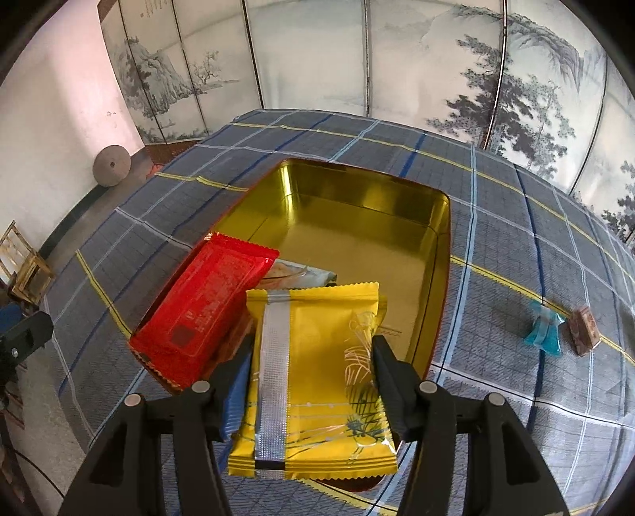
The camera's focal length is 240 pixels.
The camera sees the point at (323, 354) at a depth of 10.3 centimetres.
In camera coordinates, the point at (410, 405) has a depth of 6.9 centimetres.
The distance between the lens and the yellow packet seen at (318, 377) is 9.6 centimetres.
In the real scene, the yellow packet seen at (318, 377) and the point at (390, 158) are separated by 33.6 centimetres, point to point.
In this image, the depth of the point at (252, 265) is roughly 15.9 centimetres.
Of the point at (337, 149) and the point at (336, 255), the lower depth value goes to the point at (336, 255).
